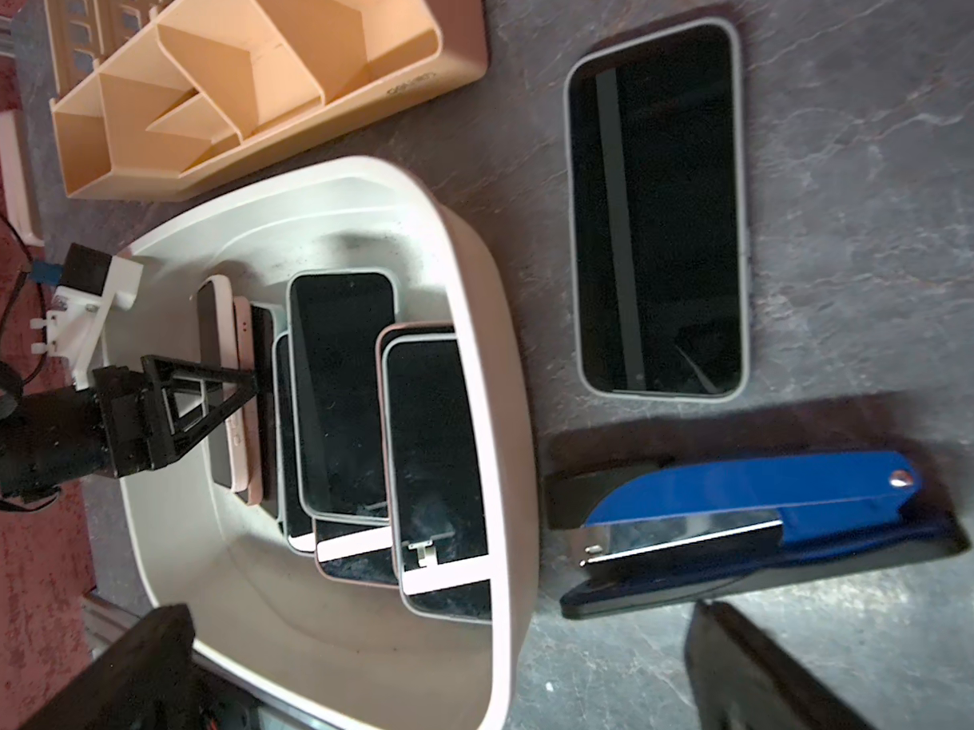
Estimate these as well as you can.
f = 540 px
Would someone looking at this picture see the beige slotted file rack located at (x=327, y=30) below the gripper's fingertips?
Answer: No
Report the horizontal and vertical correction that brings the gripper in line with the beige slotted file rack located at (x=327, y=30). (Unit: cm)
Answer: 6.3 cm left, 9.5 cm up
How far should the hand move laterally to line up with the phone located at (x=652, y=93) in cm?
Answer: 9.4 cm right
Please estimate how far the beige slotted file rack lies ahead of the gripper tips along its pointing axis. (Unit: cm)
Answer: Around 28.2 cm
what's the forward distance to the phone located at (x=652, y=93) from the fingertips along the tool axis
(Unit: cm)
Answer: Around 19.2 cm
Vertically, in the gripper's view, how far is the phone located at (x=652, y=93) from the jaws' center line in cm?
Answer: 7.0 cm up
